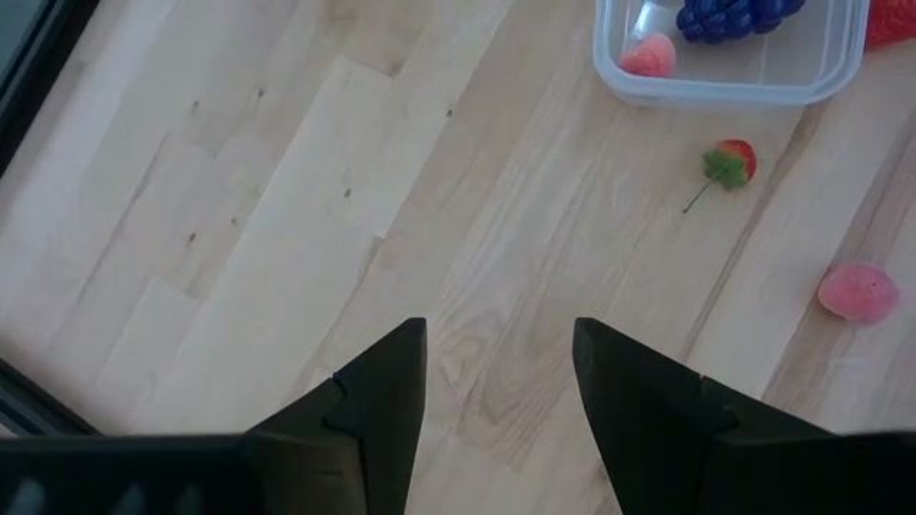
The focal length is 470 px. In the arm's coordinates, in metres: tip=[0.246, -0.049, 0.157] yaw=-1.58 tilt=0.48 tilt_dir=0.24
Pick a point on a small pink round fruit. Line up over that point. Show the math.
Small pink round fruit: at (856, 292)
Where the gripper would land: (517, 326)
Error right in the image ≈ 0.170 m
Error up in the image ≈ 0.017 m
Image right, in the arm's axes = (cos(yaw), sin(yaw)) = (cos(-1.58), sin(-1.58)) = (-0.009, -1.000)
Image up, in the arm's axes = (-sin(yaw), cos(yaw)) = (1.000, -0.009)
Move = error right · image right + error up · image up = 0.170 · (-0.009, -1.000) + 0.017 · (1.000, -0.009) = (0.015, -0.170) m
Goal = tip + move = (0.246, -0.049) + (0.015, -0.170) = (0.261, -0.219) m
Length of the move = √(0.015² + (-0.170)²) = 0.171 m
Lined up to begin with (within 0.02 m)? 0.171 ≥ 0.02, so no
